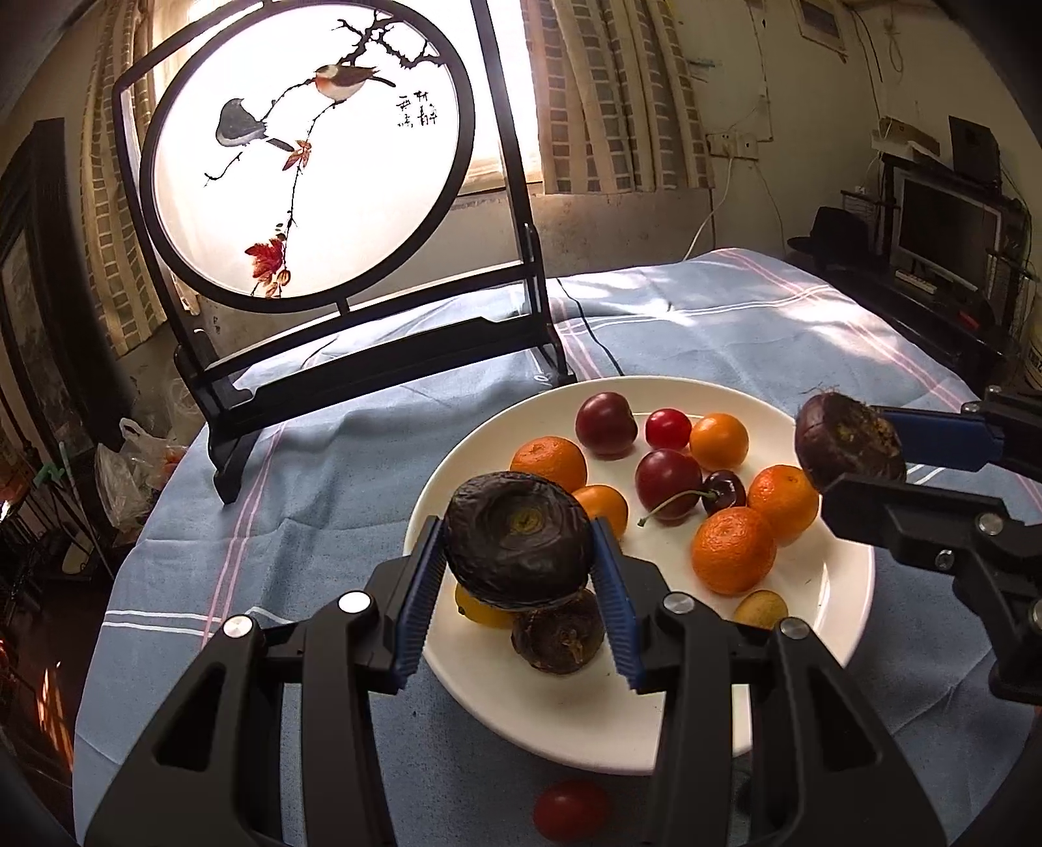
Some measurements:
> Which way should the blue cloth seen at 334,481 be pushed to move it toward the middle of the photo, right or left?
Right.
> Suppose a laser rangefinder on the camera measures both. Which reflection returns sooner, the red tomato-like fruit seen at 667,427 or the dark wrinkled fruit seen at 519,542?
The dark wrinkled fruit.
